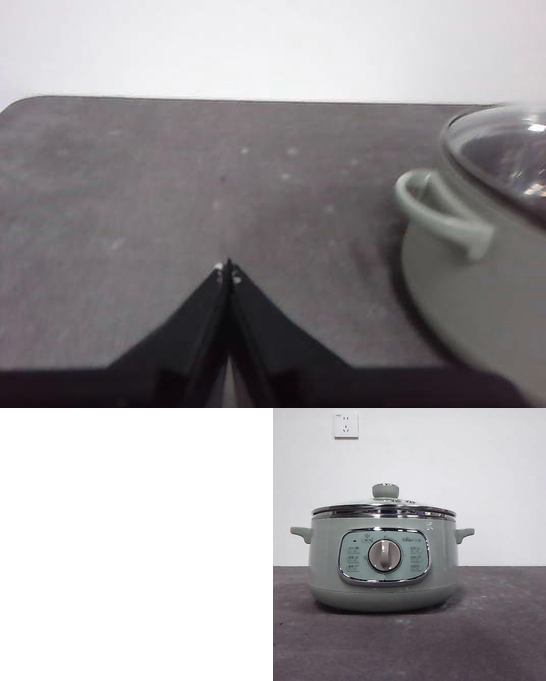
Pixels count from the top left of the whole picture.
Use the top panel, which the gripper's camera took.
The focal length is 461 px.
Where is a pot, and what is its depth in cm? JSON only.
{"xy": [480, 289], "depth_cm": 27.8}
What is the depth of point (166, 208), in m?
0.491
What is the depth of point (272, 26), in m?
0.715
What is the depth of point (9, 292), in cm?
38.1
